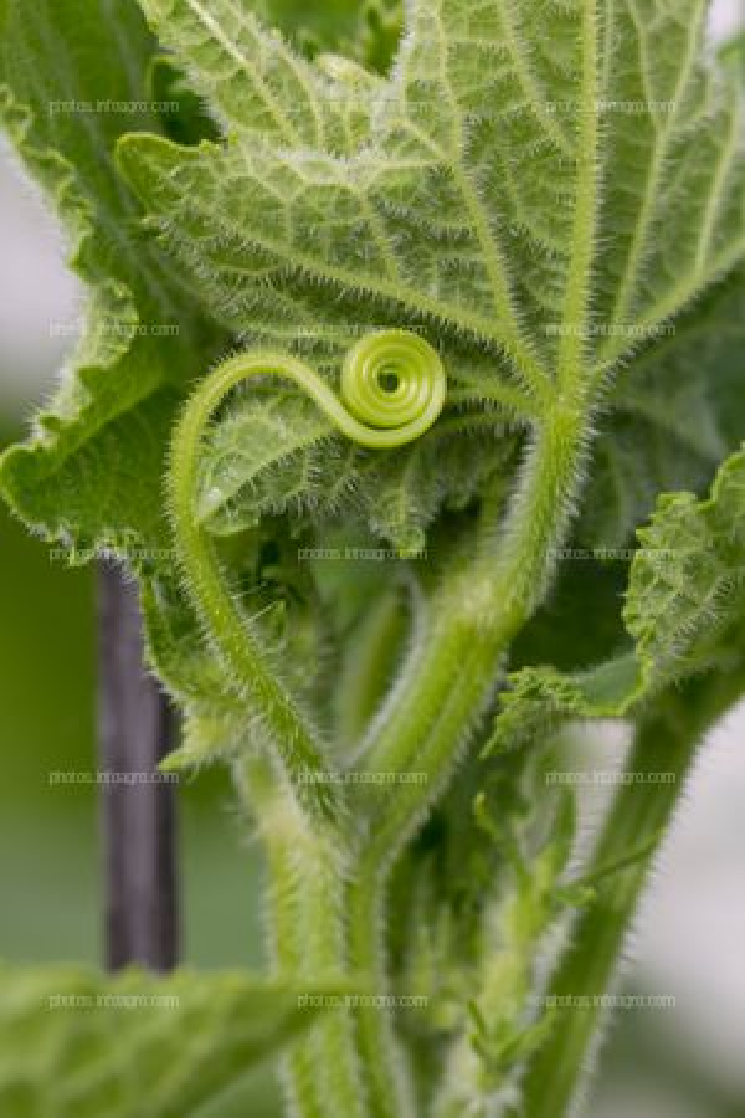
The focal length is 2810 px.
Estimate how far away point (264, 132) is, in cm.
40.2
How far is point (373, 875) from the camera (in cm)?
42.1
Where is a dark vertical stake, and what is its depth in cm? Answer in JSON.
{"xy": [135, 796], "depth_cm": 46.7}
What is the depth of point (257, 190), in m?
0.400
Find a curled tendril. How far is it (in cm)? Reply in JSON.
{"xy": [368, 421], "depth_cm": 40.2}
